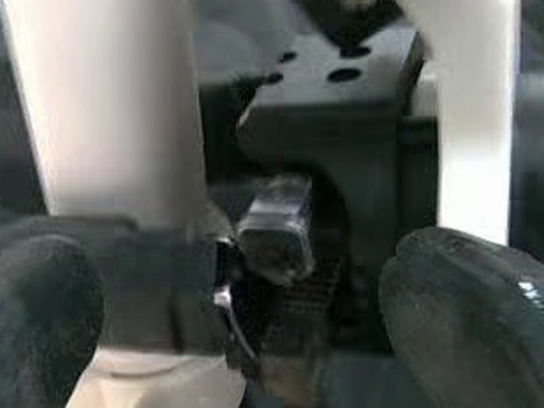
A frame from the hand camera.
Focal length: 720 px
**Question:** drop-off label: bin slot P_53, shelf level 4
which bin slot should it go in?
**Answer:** it should go in bin slot P_53.

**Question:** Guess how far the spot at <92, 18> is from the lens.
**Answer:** 0.125 meters

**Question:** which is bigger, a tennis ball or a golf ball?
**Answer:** a tennis ball

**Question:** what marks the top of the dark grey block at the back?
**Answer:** dark round holes

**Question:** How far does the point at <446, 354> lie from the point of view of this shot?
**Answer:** 0.085 meters

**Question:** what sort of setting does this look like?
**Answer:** around some machinery

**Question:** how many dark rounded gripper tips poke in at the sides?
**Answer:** two

